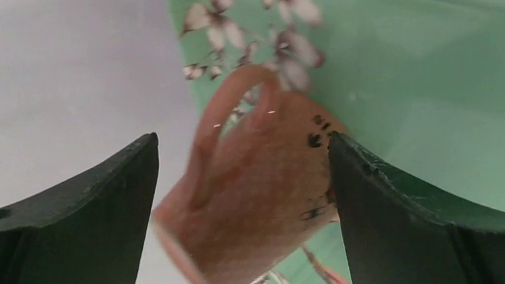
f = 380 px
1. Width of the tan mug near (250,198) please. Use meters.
0.060
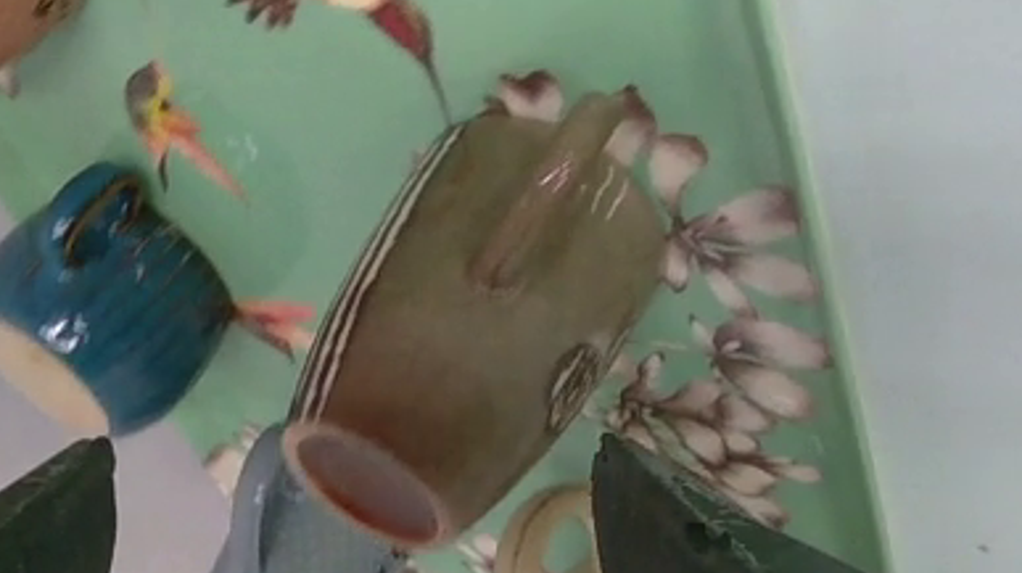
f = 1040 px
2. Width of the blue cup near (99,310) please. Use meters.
0.085
